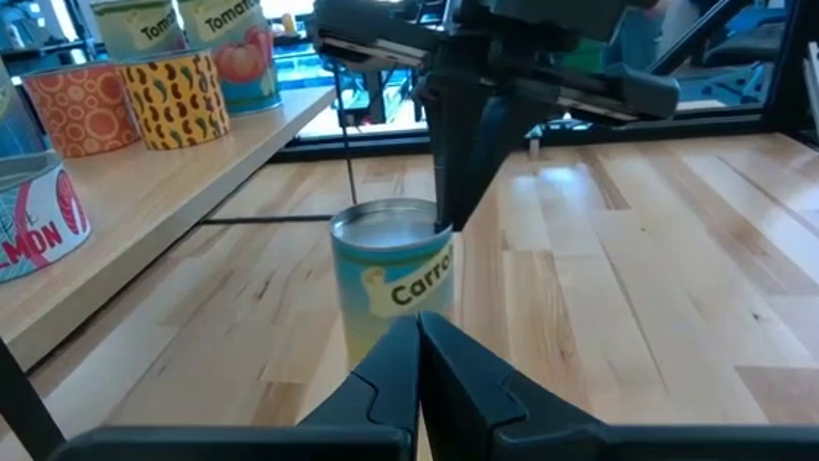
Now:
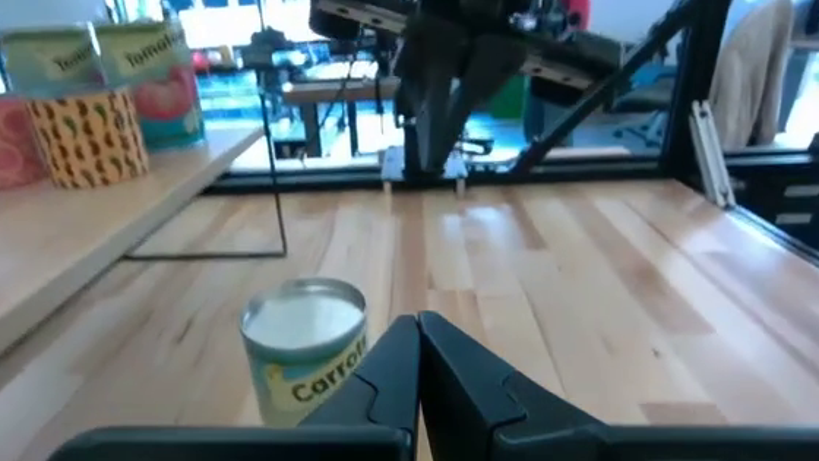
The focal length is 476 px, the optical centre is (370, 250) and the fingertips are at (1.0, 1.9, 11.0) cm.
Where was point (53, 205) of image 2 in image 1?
[147, 165]
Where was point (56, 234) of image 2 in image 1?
[151, 191]
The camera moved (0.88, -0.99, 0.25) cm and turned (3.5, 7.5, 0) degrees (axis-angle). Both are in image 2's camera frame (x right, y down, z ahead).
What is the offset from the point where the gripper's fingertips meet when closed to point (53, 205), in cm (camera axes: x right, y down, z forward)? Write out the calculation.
Same point in image 1: (147, 165)
Lens distortion: small, but the point shifts too little to triangulate reliably
Depth ~ 27.8 cm
Right of the camera ~ -18.8 cm
Down from the camera ~ -2.7 cm
Offset = (right, down, depth) - fingertips = (-18.8, -2.7, 27.8) - (1.0, 1.9, 11.0) = (-19.8, -4.6, 16.8) cm
Between the fingers? no
